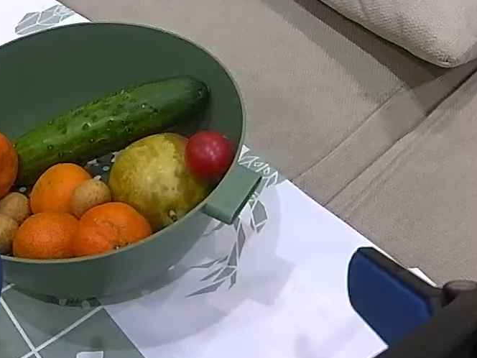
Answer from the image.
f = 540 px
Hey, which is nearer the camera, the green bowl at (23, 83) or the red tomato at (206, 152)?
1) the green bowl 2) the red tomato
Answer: 2
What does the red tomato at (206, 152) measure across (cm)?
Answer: 2.7 cm
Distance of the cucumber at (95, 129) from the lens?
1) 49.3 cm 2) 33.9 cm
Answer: 2
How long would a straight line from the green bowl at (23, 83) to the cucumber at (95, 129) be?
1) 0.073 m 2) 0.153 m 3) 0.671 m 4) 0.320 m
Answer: 1
